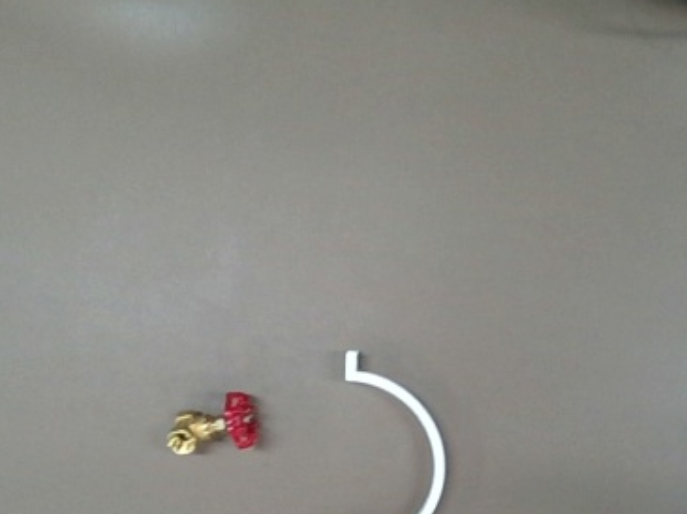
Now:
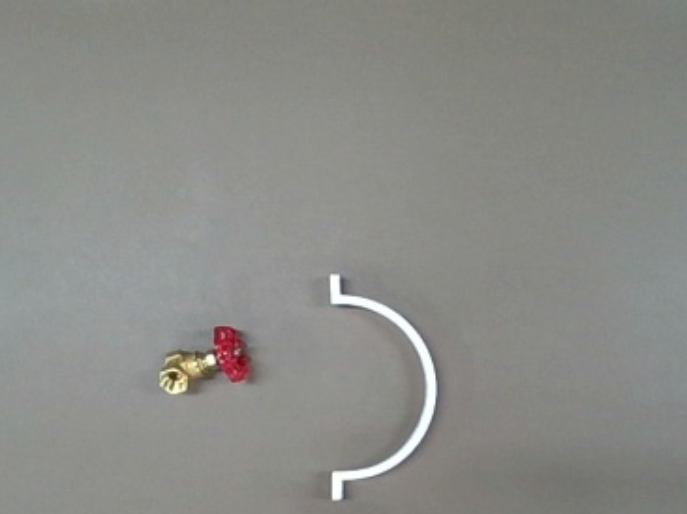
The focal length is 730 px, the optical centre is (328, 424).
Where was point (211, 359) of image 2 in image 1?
[220, 424]
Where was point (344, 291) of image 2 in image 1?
[360, 367]
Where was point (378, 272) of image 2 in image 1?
[396, 351]
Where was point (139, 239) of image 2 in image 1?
[162, 296]
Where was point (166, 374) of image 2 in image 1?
[174, 435]
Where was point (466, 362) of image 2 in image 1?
[477, 450]
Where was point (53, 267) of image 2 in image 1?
[74, 315]
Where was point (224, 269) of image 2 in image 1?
[242, 333]
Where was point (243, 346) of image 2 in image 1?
[254, 412]
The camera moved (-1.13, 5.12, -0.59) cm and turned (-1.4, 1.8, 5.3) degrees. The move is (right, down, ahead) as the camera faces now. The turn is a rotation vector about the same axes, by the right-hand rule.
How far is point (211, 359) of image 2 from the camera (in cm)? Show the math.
Match in image 1: (220, 424)
Lens distortion: small
With the camera's turn undone = (220, 424) rotated by (1.4, -1.8, -5.3) degrees = (196, 417)
Parallax in y = 417 - 359 = 58 px
Pixels from centre = 417 - 424 = -7 px
Depth = (focal length * move down - pixels from centre * move ahead) / parallax = (730 * 5.12 - (-7) * (-0.59)) / 58 = (3737.6 - 4.13) / 58 = 3733.47 / 58 = 64.4 cm
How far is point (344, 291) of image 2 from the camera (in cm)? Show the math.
Match in image 1: (360, 367)
Lens distortion: small
With the camera's turn undone = (360, 367) rotated by (1.4, -1.8, -5.3) degrees = (331, 347)
Parallax in y = 347 - 291 = 56 px
Pixels from centre = 347 - 424 = -77 px
Depth = (focal length * move down - pixels from centre * move ahead) / parallax = (730 * 5.12 - (-77) * (-0.59)) / 56 = (3737.6 - 45.43) / 56 = 3692.17 / 56 = 65.9 cm
